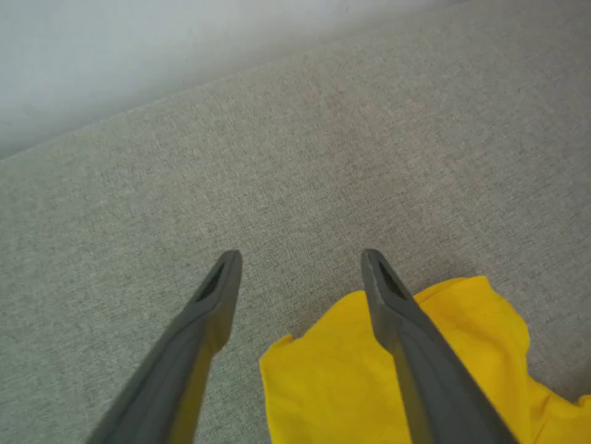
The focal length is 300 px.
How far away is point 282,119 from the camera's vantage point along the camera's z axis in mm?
204

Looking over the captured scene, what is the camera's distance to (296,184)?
0.19 m

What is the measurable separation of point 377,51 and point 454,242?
0.15m

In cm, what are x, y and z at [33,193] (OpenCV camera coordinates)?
(-16.0, -1.8, 19.0)

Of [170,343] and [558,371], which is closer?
[170,343]

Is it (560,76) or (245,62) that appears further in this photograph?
(245,62)

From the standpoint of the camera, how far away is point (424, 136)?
194 millimetres

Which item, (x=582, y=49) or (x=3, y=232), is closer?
(x=3, y=232)

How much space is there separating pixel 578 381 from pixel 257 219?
7.71 inches

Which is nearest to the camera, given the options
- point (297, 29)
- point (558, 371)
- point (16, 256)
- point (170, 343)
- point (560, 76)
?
point (170, 343)

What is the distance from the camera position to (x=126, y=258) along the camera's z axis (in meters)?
0.17

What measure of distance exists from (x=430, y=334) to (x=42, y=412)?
0.18 meters

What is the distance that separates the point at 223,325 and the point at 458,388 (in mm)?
58

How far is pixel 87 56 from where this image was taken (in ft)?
0.88

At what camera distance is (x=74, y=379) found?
15.2 cm

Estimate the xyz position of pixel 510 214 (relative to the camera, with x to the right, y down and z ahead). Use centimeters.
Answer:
(13.0, -0.5, 17.5)

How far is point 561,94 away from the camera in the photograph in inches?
8.11

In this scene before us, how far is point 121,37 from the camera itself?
263mm

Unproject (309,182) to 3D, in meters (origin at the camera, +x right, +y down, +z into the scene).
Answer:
(0.009, -0.024, 0.186)

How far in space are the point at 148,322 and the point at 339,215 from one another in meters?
0.12

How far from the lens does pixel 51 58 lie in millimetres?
260

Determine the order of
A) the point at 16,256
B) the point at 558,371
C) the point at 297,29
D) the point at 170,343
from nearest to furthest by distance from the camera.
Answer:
the point at 170,343 → the point at 558,371 → the point at 16,256 → the point at 297,29
